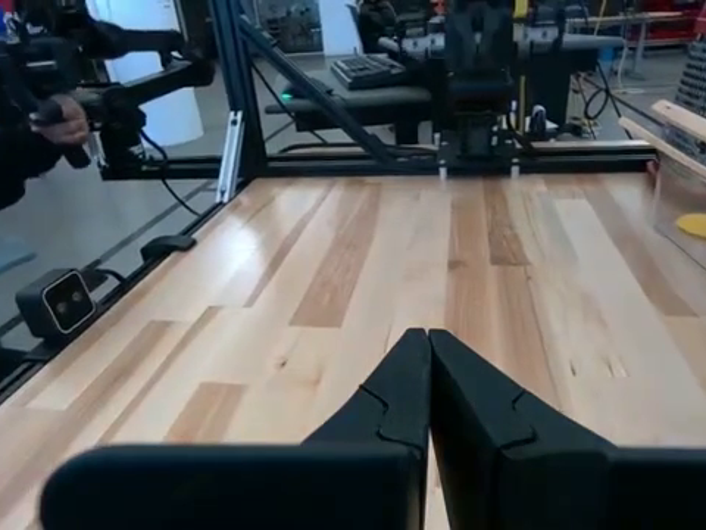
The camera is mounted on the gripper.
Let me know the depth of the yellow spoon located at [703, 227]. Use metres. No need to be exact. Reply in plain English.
About 0.49 m.
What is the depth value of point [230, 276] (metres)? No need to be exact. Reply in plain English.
Depth: 0.51 m.
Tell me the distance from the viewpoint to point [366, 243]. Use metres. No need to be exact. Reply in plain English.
About 0.55 m.
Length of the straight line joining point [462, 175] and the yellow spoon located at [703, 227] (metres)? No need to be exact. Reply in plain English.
Best guess: 0.33 m.
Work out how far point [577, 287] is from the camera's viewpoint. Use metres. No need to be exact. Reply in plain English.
Its depth is about 0.43 m.
